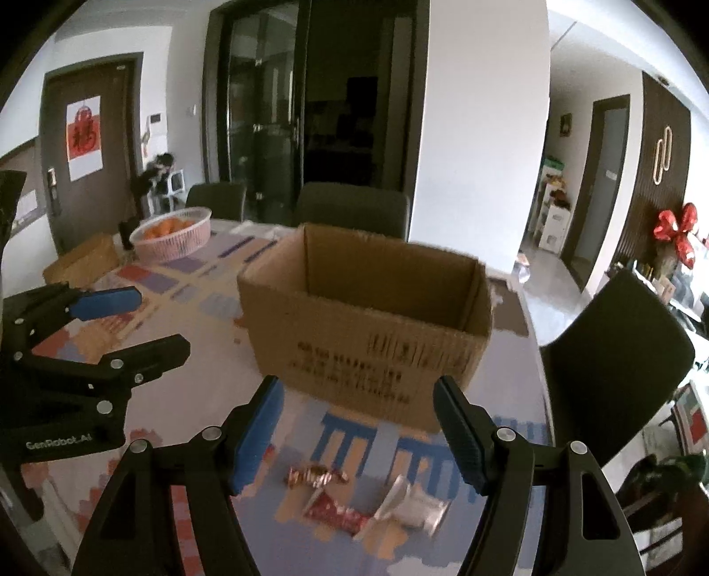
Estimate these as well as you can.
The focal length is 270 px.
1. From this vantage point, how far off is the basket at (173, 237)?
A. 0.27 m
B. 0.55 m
B.
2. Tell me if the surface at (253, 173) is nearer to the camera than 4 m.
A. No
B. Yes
B.
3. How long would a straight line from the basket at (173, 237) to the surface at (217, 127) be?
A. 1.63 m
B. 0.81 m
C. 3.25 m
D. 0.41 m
A.
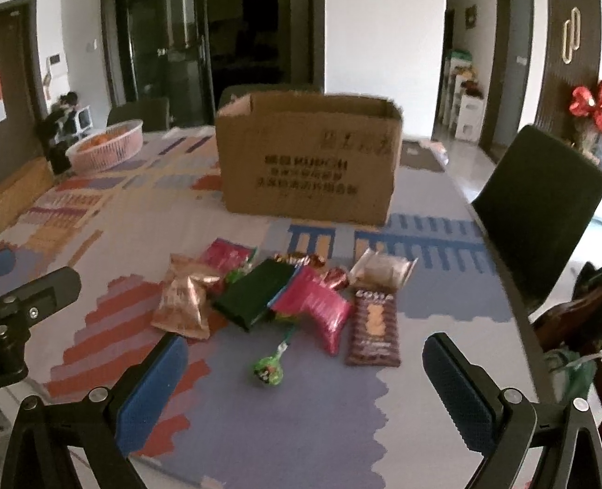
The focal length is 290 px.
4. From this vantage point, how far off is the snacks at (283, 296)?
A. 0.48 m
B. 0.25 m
B.
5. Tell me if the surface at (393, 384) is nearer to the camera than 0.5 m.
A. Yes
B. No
A.
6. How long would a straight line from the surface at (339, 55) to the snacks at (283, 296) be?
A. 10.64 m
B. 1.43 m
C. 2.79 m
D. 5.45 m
B.
